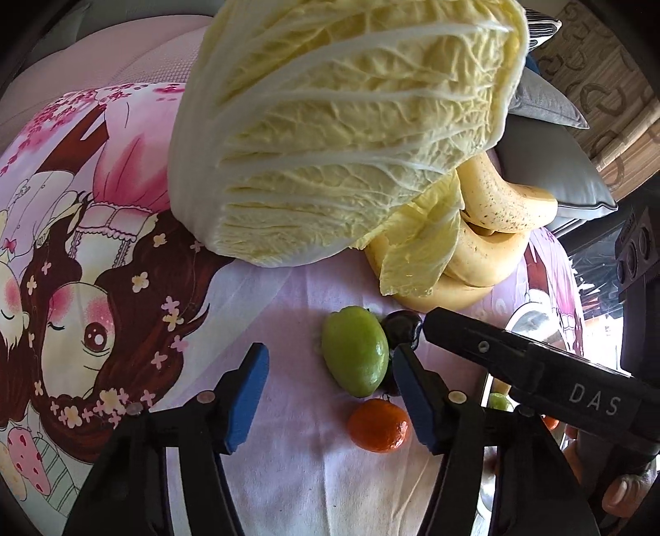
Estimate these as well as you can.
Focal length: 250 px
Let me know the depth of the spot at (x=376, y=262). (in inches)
around 6 in
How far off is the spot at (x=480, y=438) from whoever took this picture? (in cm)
around 5 cm
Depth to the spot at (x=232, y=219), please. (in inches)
around 3 in
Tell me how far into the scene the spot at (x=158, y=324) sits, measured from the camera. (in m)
around 0.13 m
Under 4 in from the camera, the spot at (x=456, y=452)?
yes
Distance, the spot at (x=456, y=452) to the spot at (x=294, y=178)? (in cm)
around 8 cm
